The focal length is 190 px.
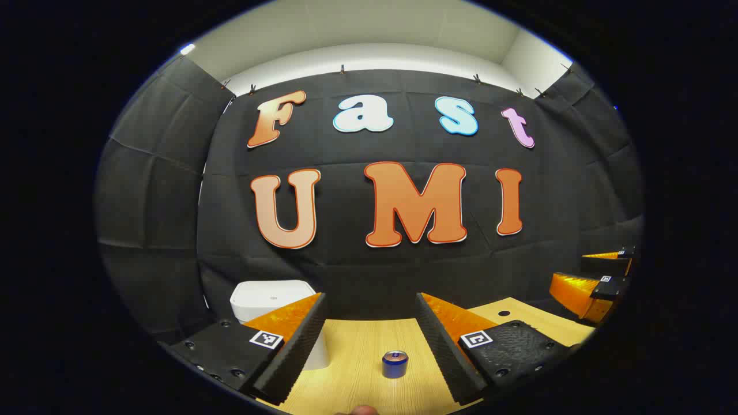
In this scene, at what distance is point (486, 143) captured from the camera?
64.6 cm

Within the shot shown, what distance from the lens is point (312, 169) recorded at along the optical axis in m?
0.663

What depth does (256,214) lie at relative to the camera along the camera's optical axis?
2.229 feet

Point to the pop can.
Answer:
(395, 364)

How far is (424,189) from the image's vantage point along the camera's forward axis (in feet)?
2.111

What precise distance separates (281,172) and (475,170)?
79.8cm

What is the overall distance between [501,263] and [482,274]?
10.9cm

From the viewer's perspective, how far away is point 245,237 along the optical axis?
2.178ft

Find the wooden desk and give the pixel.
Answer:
[357, 351]

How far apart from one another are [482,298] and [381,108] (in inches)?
42.66

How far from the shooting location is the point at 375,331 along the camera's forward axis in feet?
1.976

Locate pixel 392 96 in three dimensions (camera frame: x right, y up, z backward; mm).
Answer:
(106, 581, -675)

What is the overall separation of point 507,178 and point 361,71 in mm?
935

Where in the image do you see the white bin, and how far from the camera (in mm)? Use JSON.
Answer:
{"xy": [271, 294], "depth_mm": 388}

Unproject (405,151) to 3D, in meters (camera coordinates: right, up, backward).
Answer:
(0.136, 0.256, -0.658)

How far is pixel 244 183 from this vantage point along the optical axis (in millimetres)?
697

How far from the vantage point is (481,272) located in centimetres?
65.7

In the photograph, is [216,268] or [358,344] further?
[216,268]
